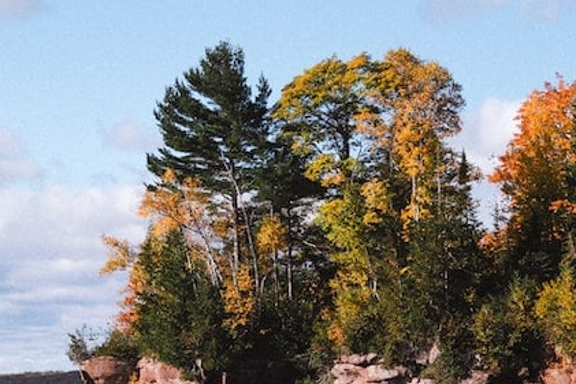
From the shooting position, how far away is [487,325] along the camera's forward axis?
56.2 meters

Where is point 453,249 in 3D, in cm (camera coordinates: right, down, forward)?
(924, 327, 6088)

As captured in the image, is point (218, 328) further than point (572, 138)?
No

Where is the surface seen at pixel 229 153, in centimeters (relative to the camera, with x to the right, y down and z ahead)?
(-395, -252, 7169)

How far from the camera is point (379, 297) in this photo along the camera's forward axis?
6161 centimetres

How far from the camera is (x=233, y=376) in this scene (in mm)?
62790

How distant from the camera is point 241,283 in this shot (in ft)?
220

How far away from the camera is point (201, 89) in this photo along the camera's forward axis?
7220cm

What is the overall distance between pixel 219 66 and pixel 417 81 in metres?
13.3

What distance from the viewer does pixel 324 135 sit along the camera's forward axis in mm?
72085

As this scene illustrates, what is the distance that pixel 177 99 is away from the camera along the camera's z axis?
72.7 metres

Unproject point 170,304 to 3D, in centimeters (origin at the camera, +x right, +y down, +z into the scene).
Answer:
(-691, 657, 6229)

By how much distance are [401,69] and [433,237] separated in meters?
13.2

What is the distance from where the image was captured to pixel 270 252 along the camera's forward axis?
237 feet

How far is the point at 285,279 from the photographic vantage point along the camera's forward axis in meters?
73.1

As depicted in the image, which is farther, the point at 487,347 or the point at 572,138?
the point at 572,138

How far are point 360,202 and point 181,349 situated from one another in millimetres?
13757

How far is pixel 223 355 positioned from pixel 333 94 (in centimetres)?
1975

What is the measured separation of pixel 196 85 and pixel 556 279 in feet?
88.3

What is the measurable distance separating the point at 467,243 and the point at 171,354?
17.9 m

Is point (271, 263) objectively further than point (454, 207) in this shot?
Yes
